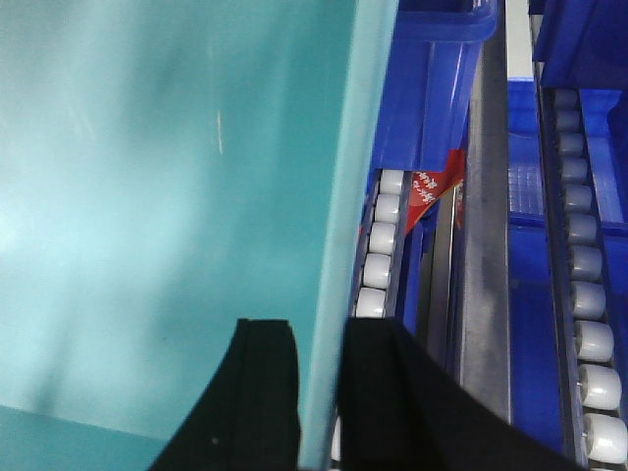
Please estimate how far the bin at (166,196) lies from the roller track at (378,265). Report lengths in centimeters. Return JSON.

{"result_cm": 29.6}

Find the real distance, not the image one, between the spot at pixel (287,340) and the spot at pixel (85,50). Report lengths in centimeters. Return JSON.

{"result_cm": 18.4}

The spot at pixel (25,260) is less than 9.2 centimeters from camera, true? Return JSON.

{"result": false}

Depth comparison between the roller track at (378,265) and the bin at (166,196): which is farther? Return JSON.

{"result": "roller track"}

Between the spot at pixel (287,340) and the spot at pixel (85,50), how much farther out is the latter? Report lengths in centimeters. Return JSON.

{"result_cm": 11.9}

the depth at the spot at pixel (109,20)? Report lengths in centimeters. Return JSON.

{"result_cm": 22.4}

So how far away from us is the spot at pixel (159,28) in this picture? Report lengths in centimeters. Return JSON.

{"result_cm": 22.9}

